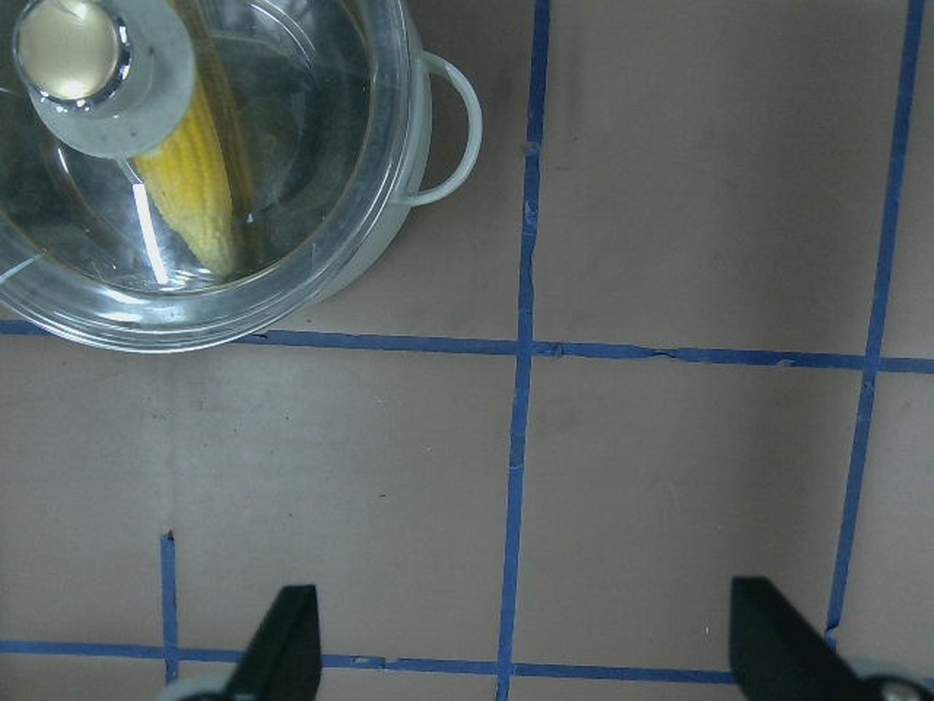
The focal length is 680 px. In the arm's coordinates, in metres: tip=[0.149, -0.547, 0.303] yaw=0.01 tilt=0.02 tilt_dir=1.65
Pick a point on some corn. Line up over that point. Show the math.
Corn: pixel (197, 192)
Going straight down, the gripper lands at: (489, 391)
Error right in the image ≈ -0.151 m
Error up in the image ≈ 0.125 m
Image right, in the arm's axes = (cos(yaw), sin(yaw)) = (cos(0.01), sin(0.01)) = (1.000, 0.010)
Image up, in the arm's axes = (-sin(yaw), cos(yaw)) = (-0.010, 1.000)
Move = error right × image right + error up × image up = -0.151 × (1.000, 0.010) + 0.125 × (-0.010, 1.000) = (-0.152, 0.123) m
Goal = tip + move = (0.149, -0.547) + (-0.152, 0.123) = (-0.003, -0.424) m
Distance to move = √((-0.152)² + 0.123²) = 0.196 m
Lined up before moving (within 0.02 m)? 0.196 ≥ 0.02, so no
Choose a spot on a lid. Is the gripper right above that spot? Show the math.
Lid: pixel (291, 159)
Going straight down, the gripper lands at: (489, 391)
Error right in the image ≈ -0.117 m
Error up in the image ≈ 0.150 m
Image right, in the arm's axes = (cos(yaw), sin(yaw)) = (cos(0.01), sin(0.01)) = (1.000, 0.010)
Image up, in the arm's axes = (-sin(yaw), cos(yaw)) = (-0.010, 1.000)
Move = error right × image right + error up × image up = -0.117 × (1.000, 0.010) + 0.150 × (-0.010, 1.000) = (-0.119, 0.149) m
Goal = tip + move = (0.149, -0.547) + (-0.119, 0.149) = (0.030, -0.398) m
Distance to move = √((-0.119)² + 0.149²) = 0.191 m
Lined up (within 0.02 m)? 0.191 ≥ 0.02, so no
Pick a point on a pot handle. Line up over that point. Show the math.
Pot handle: pixel (447, 126)
Going straight down, the gripper lands at: (489, 391)
Error right in the image ≈ -0.024 m
Error up in the image ≈ 0.175 m
Image right, in the arm's axes = (cos(yaw), sin(yaw)) = (cos(0.01), sin(0.01)) = (1.000, 0.010)
Image up, in the arm's axes = (-sin(yaw), cos(yaw)) = (-0.010, 1.000)
Move = error right × image right + error up × image up = -0.024 × (1.000, 0.010) + 0.175 × (-0.010, 1.000) = (-0.026, 0.175) m
Goal = tip + move = (0.149, -0.547) + (-0.026, 0.175) = (0.123, -0.372) m
Distance to move = √((-0.026)² + 0.175²) = 0.177 m
Lined up before moving (within 0.02 m)? 0.177 ≥ 0.02, so no
